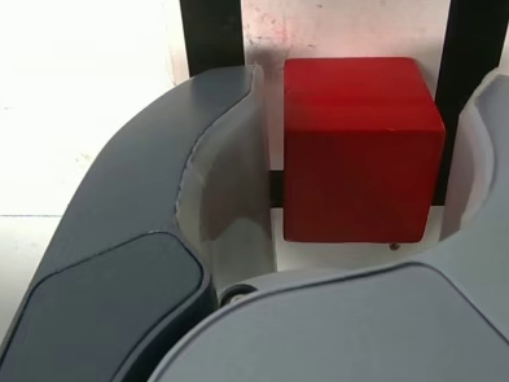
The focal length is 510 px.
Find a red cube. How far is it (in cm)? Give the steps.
Location: (363, 123)
Endpoints: (284, 150), (442, 150)
Size in the image = 442 - 284 = 158 px
Physical size ≈ 3.9 cm
Depth = focal length · physical size / size in the image = 510 · 3.9 / 158 = 12.6 cm
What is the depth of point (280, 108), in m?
0.17
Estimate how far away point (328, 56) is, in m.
0.16
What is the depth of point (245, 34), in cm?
15.5
